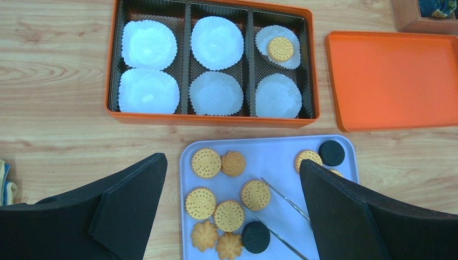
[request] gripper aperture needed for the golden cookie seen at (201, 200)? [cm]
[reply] around 4.6 centimetres
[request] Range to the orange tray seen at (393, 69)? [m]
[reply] around 0.481 metres
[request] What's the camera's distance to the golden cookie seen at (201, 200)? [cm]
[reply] around 35.6 centimetres
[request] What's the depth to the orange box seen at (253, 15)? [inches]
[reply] around 15.7 inches
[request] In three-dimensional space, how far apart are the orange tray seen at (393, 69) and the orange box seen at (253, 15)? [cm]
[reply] around 31.8 centimetres
